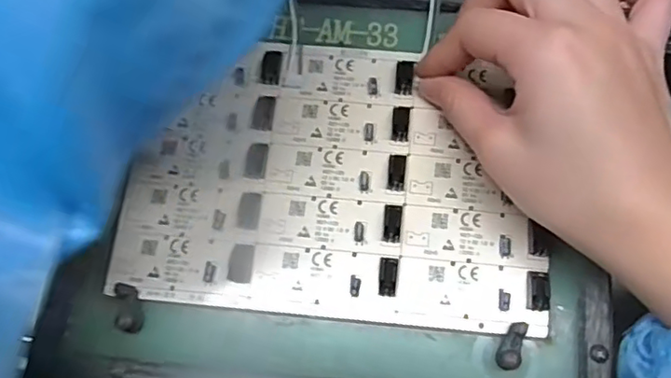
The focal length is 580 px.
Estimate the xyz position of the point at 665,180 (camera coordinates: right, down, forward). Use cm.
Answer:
(11.7, -0.3, 20.0)

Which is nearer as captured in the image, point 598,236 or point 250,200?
point 598,236

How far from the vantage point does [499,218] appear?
262 millimetres

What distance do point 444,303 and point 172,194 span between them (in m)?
0.135

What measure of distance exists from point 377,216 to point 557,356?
98 mm

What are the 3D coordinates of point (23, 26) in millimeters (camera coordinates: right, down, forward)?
(-73, -38, 139)

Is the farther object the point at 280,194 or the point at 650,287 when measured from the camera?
the point at 280,194

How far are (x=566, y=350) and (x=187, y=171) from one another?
189 mm

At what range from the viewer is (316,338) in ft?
0.828

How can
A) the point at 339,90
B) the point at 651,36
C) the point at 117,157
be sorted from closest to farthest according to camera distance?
the point at 117,157 → the point at 651,36 → the point at 339,90

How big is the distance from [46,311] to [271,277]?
0.316ft

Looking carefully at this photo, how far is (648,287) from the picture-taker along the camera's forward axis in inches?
7.96

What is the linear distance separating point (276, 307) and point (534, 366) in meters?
0.114

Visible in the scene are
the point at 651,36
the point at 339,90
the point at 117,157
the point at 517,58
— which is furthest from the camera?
the point at 339,90

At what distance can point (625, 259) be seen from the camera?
0.672 ft

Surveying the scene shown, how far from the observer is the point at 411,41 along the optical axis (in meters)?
0.289

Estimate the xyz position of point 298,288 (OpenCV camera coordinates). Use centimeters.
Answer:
(-1.6, 4.4, 25.8)

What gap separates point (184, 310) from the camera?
0.850ft

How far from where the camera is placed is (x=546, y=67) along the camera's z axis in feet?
0.664

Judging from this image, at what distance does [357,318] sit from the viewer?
254 mm

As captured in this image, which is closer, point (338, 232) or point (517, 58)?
point (517, 58)

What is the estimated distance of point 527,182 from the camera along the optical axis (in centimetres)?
21.5
